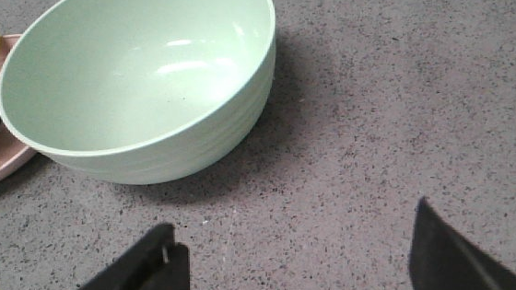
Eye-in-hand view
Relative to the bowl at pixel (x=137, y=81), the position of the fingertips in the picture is lower.
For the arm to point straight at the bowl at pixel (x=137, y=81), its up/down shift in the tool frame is 3.2 cm down.
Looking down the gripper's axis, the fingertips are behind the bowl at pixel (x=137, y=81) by 29.3 cm.
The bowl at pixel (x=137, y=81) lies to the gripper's left.
